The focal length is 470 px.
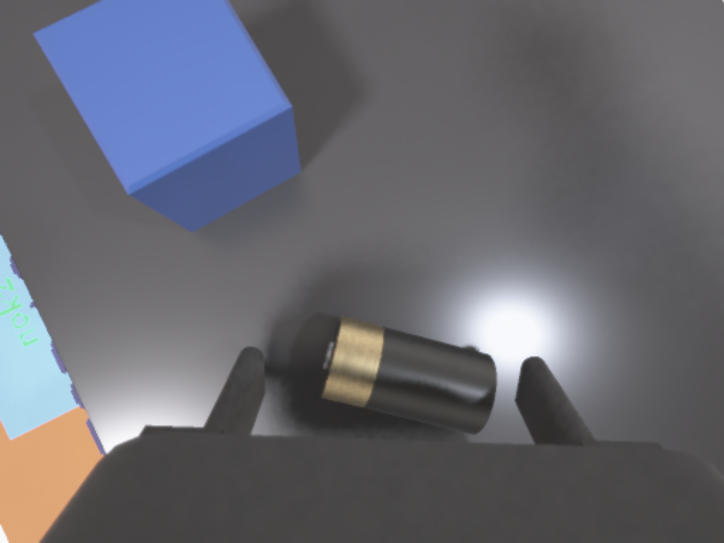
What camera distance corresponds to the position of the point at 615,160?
17.6cm

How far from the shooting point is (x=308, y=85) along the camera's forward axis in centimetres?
16.7

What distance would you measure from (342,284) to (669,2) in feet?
0.557

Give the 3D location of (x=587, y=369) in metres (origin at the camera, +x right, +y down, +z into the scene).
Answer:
(0.081, 0.035, 0.168)

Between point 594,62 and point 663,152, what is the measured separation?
4.3 cm

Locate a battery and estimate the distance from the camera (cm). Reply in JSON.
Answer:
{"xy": [409, 376], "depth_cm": 13.6}

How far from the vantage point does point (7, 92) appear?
15.8 cm

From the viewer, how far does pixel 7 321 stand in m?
0.152

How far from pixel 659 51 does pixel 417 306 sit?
138 mm

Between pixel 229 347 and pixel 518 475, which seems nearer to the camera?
pixel 518 475

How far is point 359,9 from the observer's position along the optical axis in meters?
0.171

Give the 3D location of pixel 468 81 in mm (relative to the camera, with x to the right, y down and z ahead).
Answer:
(40, -71, 173)

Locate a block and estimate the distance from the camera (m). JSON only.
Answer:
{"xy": [177, 103], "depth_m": 0.107}

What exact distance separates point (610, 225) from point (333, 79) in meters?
0.115

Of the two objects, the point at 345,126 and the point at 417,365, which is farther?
the point at 345,126

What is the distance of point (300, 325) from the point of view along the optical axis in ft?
0.526

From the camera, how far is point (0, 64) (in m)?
0.158

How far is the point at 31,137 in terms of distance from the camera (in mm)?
157
